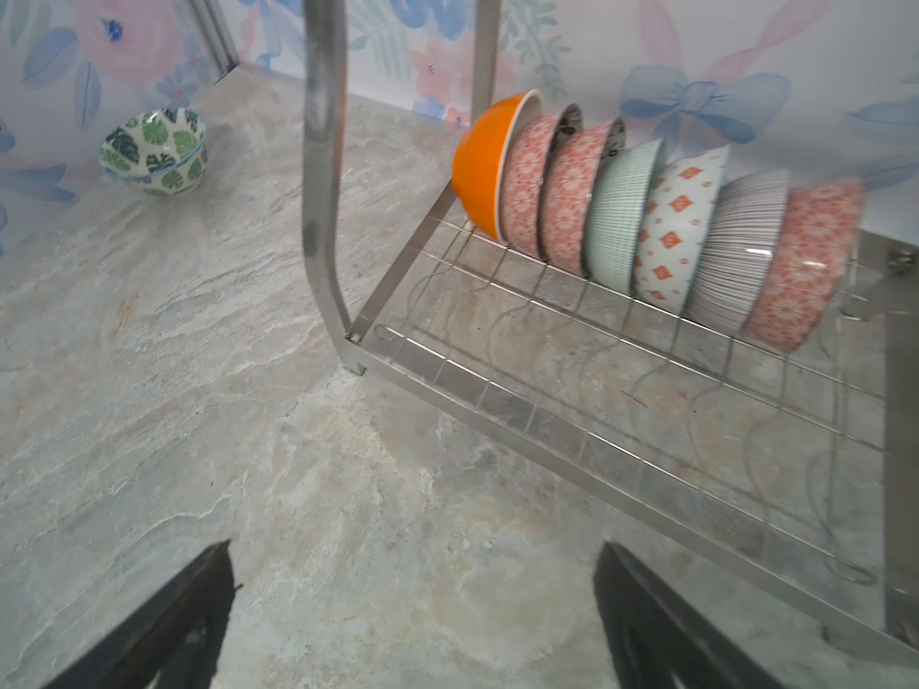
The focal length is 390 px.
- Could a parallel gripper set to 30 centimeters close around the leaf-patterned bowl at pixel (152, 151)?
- yes
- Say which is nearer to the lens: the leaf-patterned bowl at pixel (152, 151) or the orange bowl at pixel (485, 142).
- the orange bowl
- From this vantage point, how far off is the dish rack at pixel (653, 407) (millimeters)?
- approx. 324 millimeters
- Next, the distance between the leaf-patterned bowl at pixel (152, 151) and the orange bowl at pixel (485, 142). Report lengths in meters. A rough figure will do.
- approx. 0.44 meters
